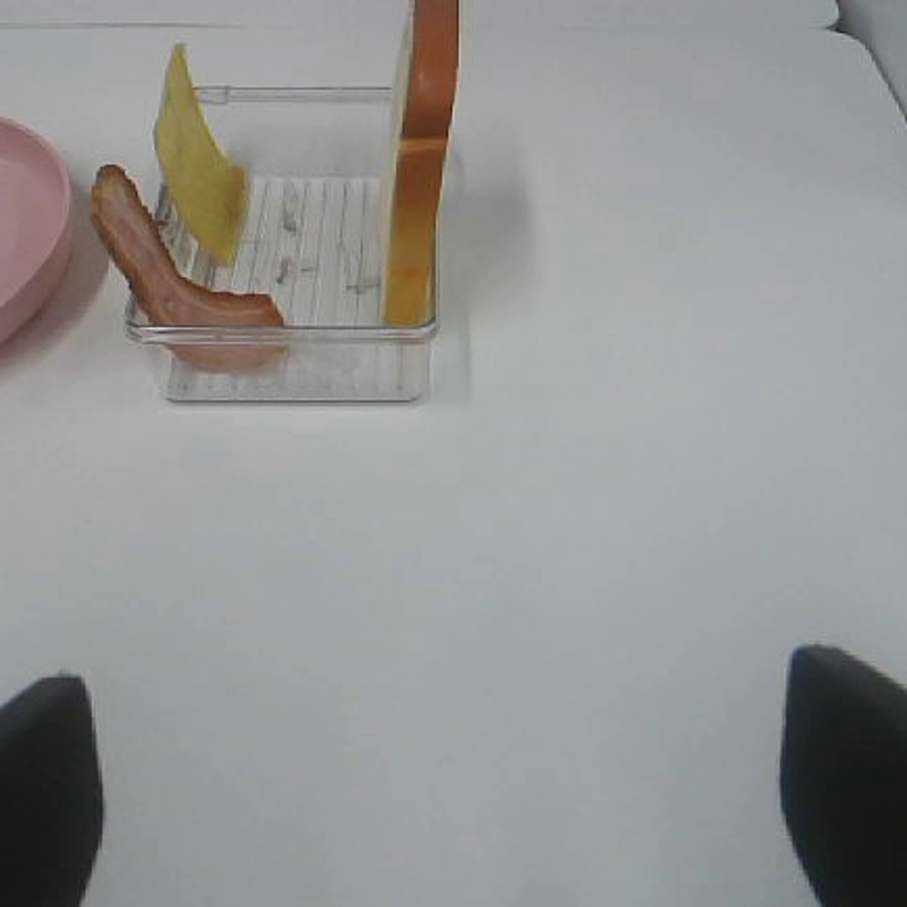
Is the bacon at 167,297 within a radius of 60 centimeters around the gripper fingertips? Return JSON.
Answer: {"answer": true}
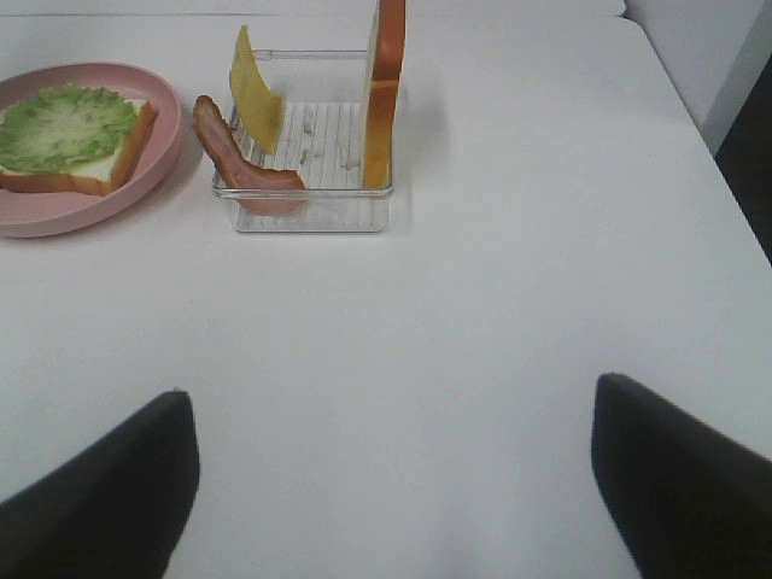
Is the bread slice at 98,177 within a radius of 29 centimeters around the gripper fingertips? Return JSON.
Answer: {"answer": false}
